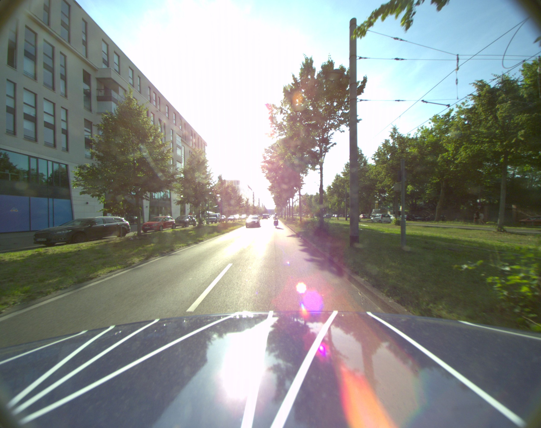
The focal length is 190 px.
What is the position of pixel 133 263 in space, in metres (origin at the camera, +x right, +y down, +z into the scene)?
(-4.87, 1.65, 6.68)

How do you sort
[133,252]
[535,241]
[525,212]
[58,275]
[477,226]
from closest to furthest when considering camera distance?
1. [58,275]
2. [133,252]
3. [535,241]
4. [477,226]
5. [525,212]

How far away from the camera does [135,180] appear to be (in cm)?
1099

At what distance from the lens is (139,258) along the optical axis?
7.52 meters

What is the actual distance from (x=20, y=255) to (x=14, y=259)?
1198mm

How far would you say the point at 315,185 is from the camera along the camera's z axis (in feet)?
39.4

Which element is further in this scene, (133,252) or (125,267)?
(133,252)

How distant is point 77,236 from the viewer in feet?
33.9

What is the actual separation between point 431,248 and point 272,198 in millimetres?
35324

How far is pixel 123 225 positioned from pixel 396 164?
25081mm

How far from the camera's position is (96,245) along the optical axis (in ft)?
33.3

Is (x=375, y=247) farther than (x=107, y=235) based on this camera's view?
No

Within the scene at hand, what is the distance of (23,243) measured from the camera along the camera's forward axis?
464 inches

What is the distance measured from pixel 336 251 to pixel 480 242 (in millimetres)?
8337

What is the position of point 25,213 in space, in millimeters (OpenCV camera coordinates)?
(-21798, -214, 16808)

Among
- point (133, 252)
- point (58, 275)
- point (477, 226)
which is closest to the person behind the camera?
point (58, 275)

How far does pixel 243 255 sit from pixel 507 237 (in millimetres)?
15604

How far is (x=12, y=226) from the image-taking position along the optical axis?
52.3 feet

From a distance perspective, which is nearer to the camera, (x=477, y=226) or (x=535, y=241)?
(x=535, y=241)

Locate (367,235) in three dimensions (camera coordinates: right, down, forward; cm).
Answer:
(701, 138, 1385)

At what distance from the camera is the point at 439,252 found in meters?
7.66

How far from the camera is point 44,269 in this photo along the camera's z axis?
5825 millimetres

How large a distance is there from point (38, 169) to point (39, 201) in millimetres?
2987
